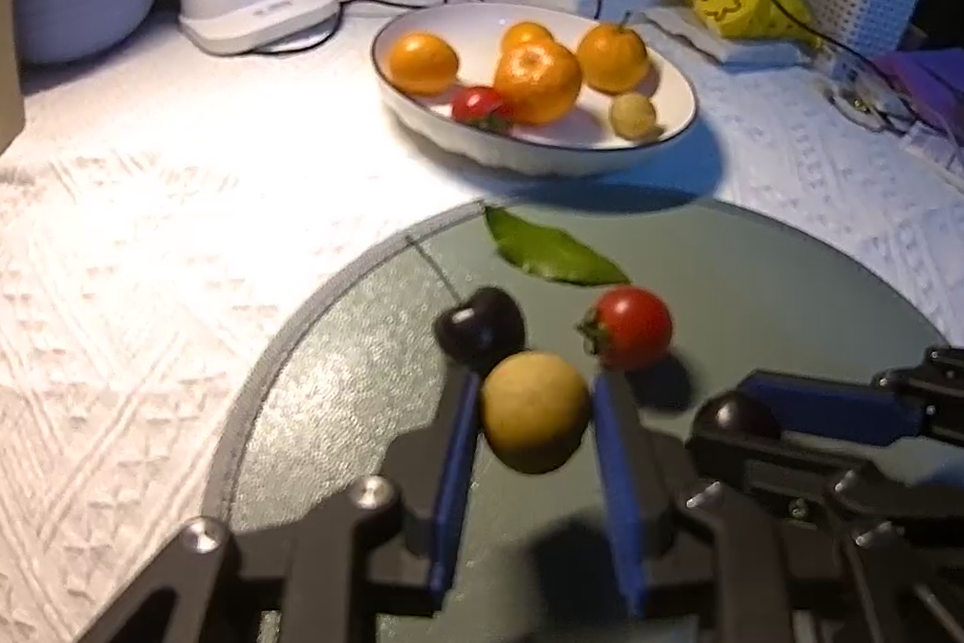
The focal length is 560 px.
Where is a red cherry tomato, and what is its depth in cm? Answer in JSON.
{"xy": [626, 329], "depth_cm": 16.8}
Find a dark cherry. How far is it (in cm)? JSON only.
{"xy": [482, 329], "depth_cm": 16.0}
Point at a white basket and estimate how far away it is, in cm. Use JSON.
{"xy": [859, 6], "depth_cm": 44.2}
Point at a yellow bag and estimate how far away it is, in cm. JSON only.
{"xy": [732, 2], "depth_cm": 40.2}
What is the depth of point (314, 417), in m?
0.150
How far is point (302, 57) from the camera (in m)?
0.310
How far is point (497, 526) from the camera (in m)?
0.137
